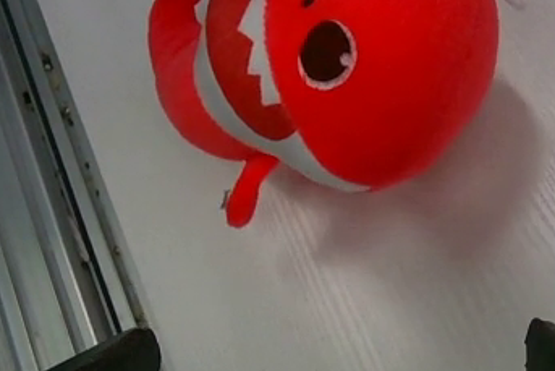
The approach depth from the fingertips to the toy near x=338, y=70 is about 4.4 inches.
